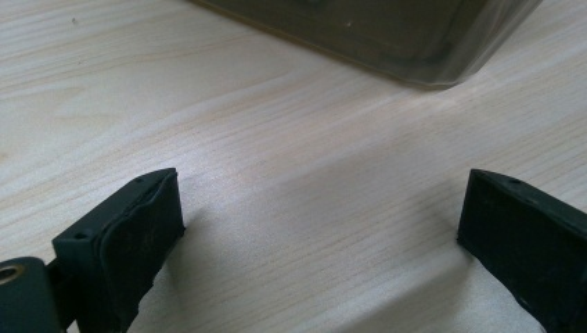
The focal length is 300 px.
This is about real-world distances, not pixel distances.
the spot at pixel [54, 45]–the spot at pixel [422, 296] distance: 18.9 centimetres.
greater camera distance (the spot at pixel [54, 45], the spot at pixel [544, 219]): The spot at pixel [54, 45].
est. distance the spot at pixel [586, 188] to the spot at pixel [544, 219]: 7.3 centimetres.
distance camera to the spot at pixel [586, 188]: 11.0 centimetres.
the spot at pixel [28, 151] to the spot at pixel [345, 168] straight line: 12.4 centimetres.
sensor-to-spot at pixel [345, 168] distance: 11.4 centimetres.
